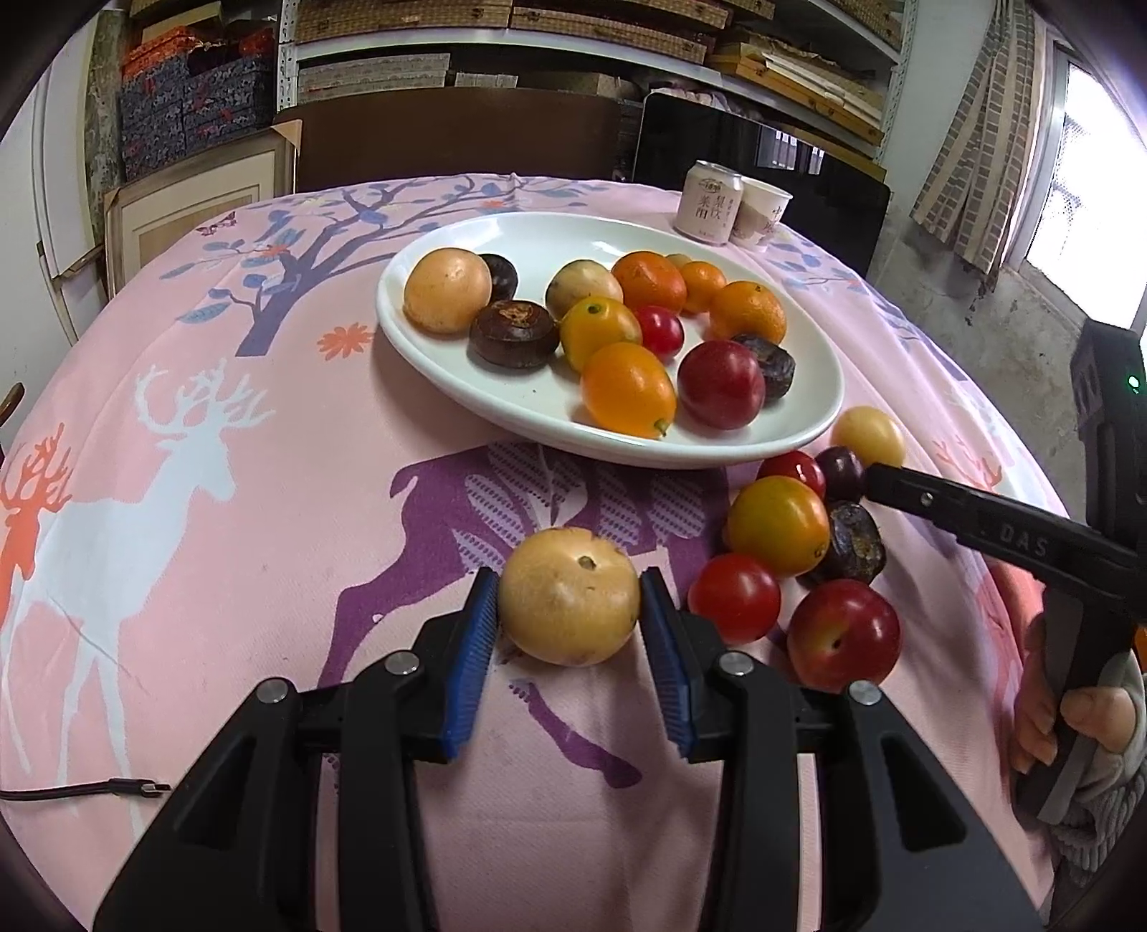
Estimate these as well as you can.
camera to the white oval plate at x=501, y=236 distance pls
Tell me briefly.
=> The z-distance from the camera to the white oval plate at x=501, y=236 is 275 millimetres.
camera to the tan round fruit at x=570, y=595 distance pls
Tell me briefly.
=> The z-distance from the camera to the tan round fruit at x=570, y=595 is 104 millimetres.
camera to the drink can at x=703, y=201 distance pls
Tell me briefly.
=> The z-distance from the camera to the drink can at x=703, y=201 is 391 millimetres.
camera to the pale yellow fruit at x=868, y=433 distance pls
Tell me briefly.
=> The z-distance from the camera to the pale yellow fruit at x=868, y=433 is 180 millimetres.
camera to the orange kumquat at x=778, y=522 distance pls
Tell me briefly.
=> The z-distance from the camera to the orange kumquat at x=778, y=522 is 133 millimetres.
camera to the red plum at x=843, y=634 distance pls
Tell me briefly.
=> The z-distance from the camera to the red plum at x=843, y=634 is 108 millimetres.
